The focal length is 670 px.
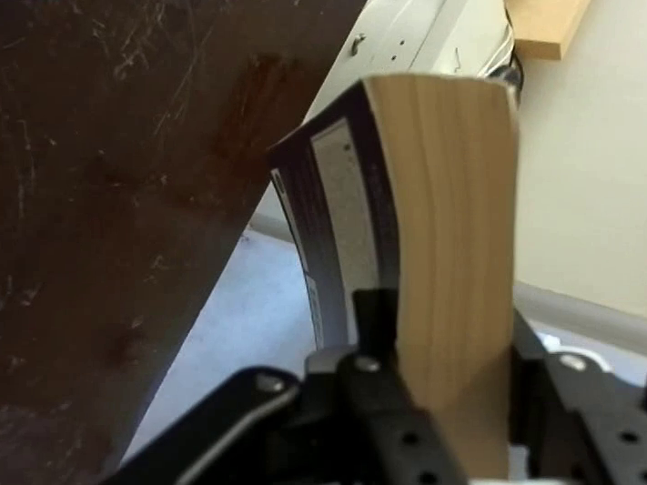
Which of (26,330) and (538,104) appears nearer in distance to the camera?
(26,330)

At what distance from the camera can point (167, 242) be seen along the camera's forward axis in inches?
21.84

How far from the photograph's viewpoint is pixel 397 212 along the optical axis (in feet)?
0.435

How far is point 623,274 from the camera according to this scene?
1.202 meters

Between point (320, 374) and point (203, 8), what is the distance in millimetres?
449

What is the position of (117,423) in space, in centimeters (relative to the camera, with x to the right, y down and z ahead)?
(-17.5, 15.5, 56.3)

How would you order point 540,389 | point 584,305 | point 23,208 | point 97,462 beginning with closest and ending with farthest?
point 540,389 < point 23,208 < point 97,462 < point 584,305

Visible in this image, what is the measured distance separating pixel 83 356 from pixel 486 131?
1.487 feet

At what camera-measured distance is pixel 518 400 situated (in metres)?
0.142

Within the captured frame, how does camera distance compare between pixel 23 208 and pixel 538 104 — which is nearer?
pixel 23 208

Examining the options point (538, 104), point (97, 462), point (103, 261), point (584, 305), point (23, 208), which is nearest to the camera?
point (23, 208)

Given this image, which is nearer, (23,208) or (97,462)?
(23,208)

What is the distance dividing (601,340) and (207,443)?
1215 millimetres

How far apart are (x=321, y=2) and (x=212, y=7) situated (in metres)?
0.146

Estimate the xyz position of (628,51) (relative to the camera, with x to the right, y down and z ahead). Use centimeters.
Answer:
(62.6, -39.3, 138.9)

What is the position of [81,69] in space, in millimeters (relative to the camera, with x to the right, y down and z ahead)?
(-162, -116, 446)

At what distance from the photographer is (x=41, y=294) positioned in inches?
18.39

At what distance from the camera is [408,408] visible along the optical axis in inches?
4.18

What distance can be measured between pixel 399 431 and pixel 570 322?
3.965ft

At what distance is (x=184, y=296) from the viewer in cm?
59.0

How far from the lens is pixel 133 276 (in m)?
0.534

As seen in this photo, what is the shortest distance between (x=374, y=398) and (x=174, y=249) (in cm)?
46.8

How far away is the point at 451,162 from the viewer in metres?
0.132
